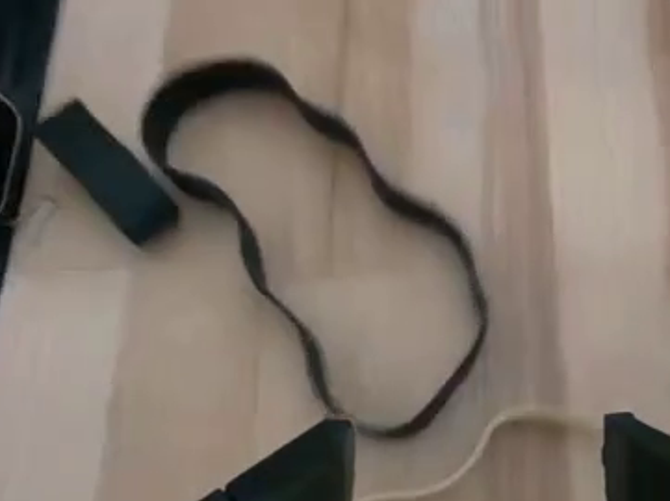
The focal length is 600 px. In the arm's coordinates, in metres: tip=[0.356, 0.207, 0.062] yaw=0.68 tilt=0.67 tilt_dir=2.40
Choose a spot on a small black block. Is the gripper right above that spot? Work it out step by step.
Small black block: at (106, 169)
Where the gripper would land: (481, 469)
Error right in the picture ≈ -0.120 m
Error up in the picture ≈ 0.095 m
Picture right, in the arm's axes = (cos(yaw), sin(yaw)) = (cos(0.68), sin(0.68)) = (0.778, 0.629)
Picture up, in the arm's axes = (-sin(yaw), cos(yaw)) = (-0.629, 0.778)
Move = error right · picture right + error up · picture up = -0.120 · (0.778, 0.629) + 0.095 · (-0.629, 0.778) = (-0.153, -0.002) m
Target = tip + move = (0.356, 0.207) + (-0.153, -0.002) = (0.203, 0.205) m
Length of the move = √((-0.153)² + (-0.002)²) = 0.153 m
Lined up (within 0.02 m)? 0.153 ≥ 0.02, so no
